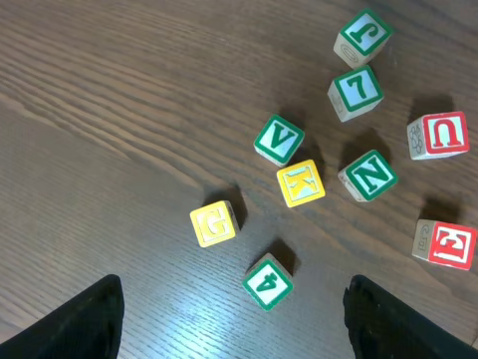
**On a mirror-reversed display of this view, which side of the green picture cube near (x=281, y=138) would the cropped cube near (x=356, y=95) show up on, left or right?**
Left.

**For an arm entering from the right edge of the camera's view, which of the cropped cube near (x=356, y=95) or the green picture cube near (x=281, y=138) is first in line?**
The cropped cube.

